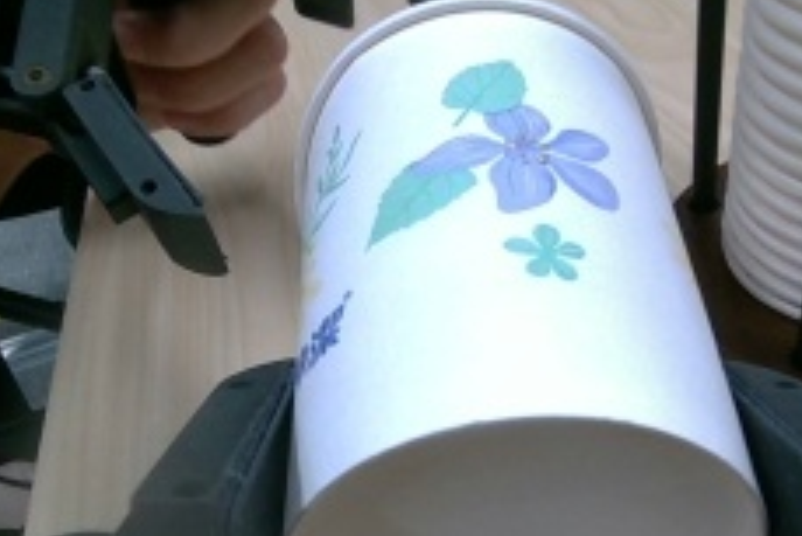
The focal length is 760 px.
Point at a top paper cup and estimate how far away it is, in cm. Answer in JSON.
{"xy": [527, 520], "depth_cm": 6.8}
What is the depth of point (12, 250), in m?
1.353
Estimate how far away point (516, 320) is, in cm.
6.5
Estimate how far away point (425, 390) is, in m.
0.063
